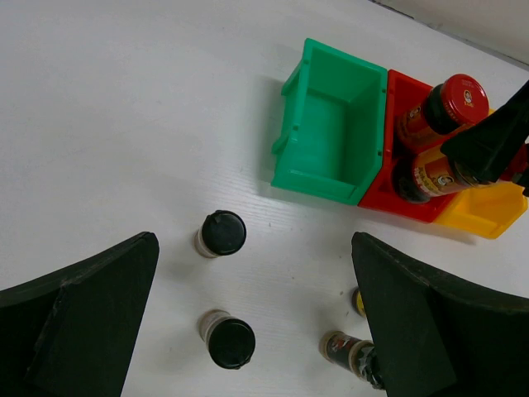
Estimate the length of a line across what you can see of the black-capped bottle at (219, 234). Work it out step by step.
Real span ≈ 3.9 cm
Edges: (203, 223), (239, 248)
Apparent span = √((239 − 203)² + (248 − 223)²) = 44 px
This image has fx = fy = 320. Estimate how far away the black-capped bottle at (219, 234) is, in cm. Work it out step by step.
Depth = focal length × real span / apparent span = 320 × 3.9 / 44 = 28.4 cm
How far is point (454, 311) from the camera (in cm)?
7.0
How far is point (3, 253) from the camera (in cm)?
32.4
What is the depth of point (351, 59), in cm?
40.6
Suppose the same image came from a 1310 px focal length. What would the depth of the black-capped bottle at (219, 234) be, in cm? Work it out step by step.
Depth = focal length × real span / apparent span = 1310 × 3.9 / 44 = 116.1 cm
